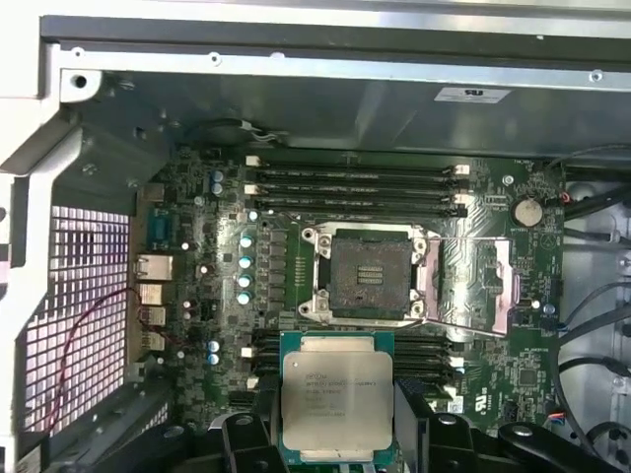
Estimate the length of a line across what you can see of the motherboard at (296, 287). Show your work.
True size ≈ 30.2 cm
Endpoints: (138, 284), (561, 294)
Apparent size = √((561 - 138)² + (294 - 284)²) = 423 px
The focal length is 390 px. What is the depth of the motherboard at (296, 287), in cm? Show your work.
Depth = focal length · true size / apparent size = 390 · 30.2 / 423 = 27.8 cm
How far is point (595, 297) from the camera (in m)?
0.303
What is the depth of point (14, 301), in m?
0.151
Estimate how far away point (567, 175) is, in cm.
30.2
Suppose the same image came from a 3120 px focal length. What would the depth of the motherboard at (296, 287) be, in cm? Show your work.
Depth = focal length · true size / apparent size = 3120 · 30.2 / 423 = 222.8 cm
